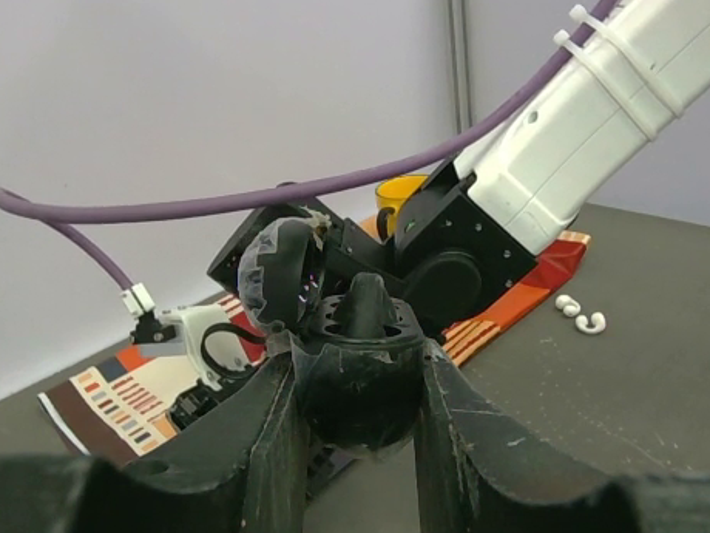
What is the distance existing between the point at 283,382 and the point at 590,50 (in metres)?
0.24

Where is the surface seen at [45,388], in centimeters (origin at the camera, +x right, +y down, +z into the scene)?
(-33.6, 13.3, 65.0)

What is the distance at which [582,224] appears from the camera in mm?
808

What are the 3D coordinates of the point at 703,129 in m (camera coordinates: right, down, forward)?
(0.448, -0.176, 0.769)

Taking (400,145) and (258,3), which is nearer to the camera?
(258,3)

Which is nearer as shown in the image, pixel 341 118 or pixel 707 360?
pixel 707 360

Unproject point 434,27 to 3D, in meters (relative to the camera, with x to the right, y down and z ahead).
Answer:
(0.128, -0.386, 0.976)

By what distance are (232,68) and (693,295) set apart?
23.49 inches

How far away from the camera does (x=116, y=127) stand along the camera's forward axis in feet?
2.25

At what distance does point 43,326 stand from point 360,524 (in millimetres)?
456

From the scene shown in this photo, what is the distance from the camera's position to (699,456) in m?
0.44

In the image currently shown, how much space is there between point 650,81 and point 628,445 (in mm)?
303

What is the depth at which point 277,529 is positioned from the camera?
0.08 metres

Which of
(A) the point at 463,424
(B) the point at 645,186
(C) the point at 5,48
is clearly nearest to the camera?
(A) the point at 463,424

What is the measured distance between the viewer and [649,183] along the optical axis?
2.797 feet

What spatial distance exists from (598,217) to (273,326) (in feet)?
2.60

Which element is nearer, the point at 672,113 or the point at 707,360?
the point at 672,113

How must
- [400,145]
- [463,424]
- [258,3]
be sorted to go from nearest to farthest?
[463,424], [258,3], [400,145]

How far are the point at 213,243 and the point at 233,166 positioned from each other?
0.346 ft

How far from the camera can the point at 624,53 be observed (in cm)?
26.6

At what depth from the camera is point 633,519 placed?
0.104 feet

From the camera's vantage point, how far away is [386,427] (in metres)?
0.11

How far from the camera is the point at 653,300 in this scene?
0.63 metres
